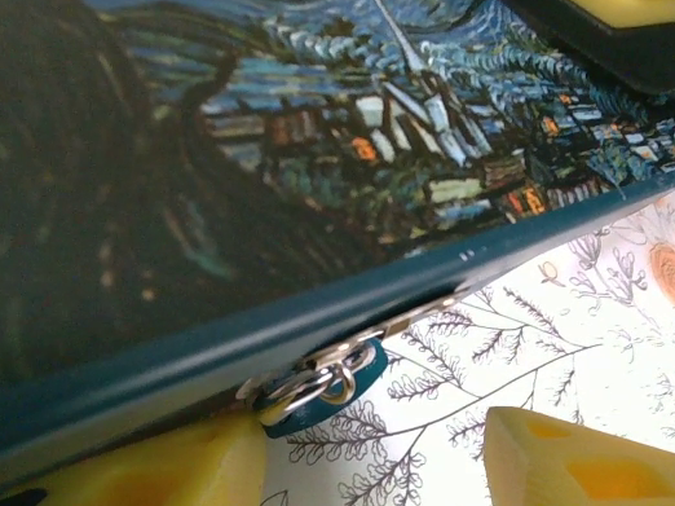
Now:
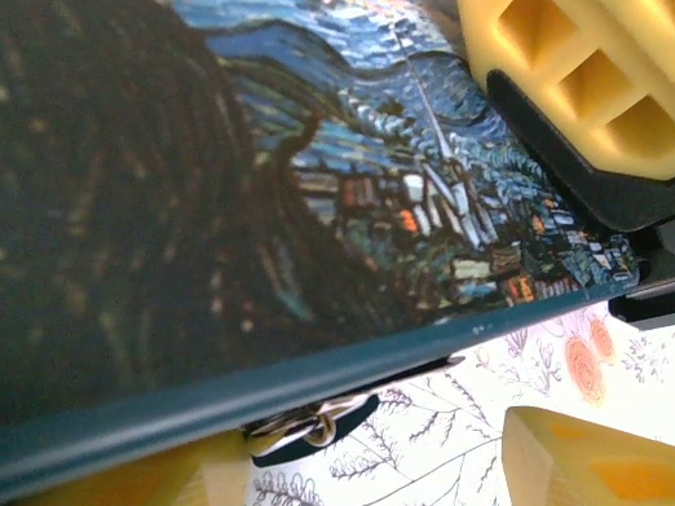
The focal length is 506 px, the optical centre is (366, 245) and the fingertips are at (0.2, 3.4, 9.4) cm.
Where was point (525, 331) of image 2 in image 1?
[597, 242]
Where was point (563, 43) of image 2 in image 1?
out of view
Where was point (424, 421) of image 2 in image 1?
[488, 339]
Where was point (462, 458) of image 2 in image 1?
[534, 374]
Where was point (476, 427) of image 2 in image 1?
[548, 342]
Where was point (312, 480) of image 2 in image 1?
[370, 402]
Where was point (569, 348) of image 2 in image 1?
[654, 255]
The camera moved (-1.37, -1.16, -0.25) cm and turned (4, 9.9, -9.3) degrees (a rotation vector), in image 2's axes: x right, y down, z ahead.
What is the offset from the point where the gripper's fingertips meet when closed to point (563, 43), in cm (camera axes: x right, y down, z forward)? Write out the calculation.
In image 1: out of view, so can't triangulate
Depth: about 7.5 cm
Right of the camera = (x - centre x) * depth / focal length = (563 - 366) * 7.5 / 506 = 2.9 cm
Down from the camera = (y - centre y) * depth / focal length = (43 - 245) * 7.5 / 506 = -3.0 cm
Offset = (right, down, depth) - fingertips = (2.9, -3.0, 7.5) - (0.2, 3.4, 9.4) = (2.7, -6.4, -1.9) cm
If I closed now, would that point be between the fingertips? no
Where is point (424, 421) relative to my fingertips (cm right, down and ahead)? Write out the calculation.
In image 1: (488, 339)
Lens distortion: small
Without the rotation = (488, 339) rotated by (-4, -9.9, 9.3) degrees = (381, 385)
Shift in x = 381 - 424 = -43 px
Pixels from centre = 381 - 366 = 15 px
Depth = (focal length * move right - pixels from centre * move ahead) / shift = (506 * (-1.37) - 15 * (-0.25)) / (-43) = (-693.22 - (-3.75)) / (-43) = -689.47 / (-43) = 16.0 cm
Right of the camera = (x - centre x) * depth / focal length = (424 - 366) * 16.0 / 506 = 1.8 cm
Down from the camera = (y - centre y) * depth / focal length = (421 - 245) * 16.0 / 506 = 5.6 cm
Offset = (right, down, depth) - fingertips = (1.8, 5.6, 16.0) - (0.2, 3.4, 9.4) = (1.6, 2.2, 6.6) cm
If I closed now, would that point be between the fingertips? no
